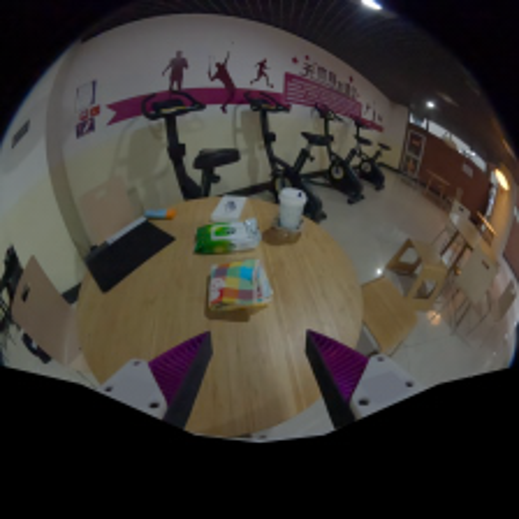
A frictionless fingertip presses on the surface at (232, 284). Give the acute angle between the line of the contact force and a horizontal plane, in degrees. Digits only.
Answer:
79
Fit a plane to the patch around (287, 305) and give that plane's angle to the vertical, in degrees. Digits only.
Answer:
90
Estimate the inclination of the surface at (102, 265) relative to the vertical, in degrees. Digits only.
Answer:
87
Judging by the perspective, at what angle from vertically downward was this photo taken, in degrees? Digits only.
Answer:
48
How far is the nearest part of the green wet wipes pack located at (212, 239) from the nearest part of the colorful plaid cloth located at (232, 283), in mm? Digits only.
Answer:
97
